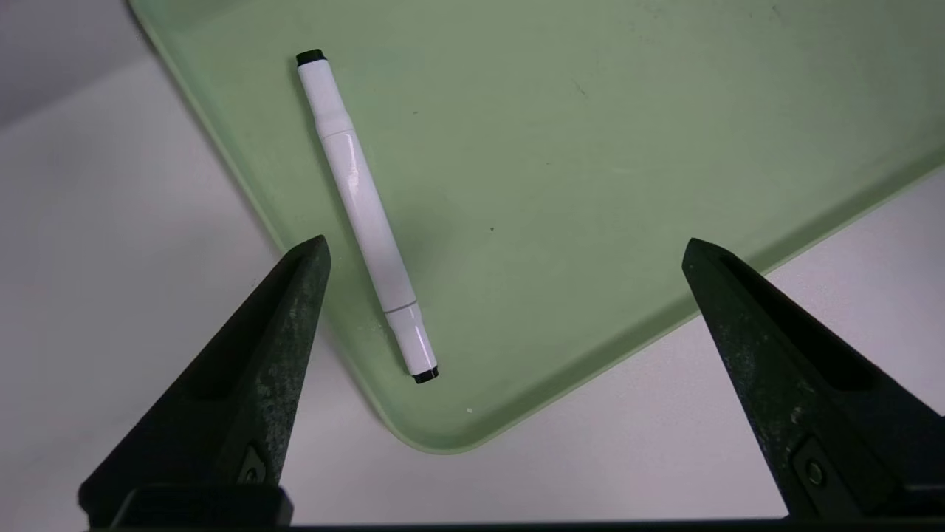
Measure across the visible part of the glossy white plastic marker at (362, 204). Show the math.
Actual size ≈ 15.3 cm
Edges: (306, 51), (427, 380)
Size in pixels = √((427 - 306)² + (380 - 51)²) = 351 px
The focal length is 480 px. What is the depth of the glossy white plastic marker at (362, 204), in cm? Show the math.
Distance from the camera = focal length × actual size / size in pixels = 480 × 15.3 / 351 = 20.9 cm
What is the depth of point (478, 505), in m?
0.24
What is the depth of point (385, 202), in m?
0.22
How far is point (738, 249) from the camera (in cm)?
24.9
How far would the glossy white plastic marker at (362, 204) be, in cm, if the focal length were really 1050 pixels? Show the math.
Distance from the camera = focal length × actual size / size in pixels = 1050 × 15.3 / 351 = 45.8 cm
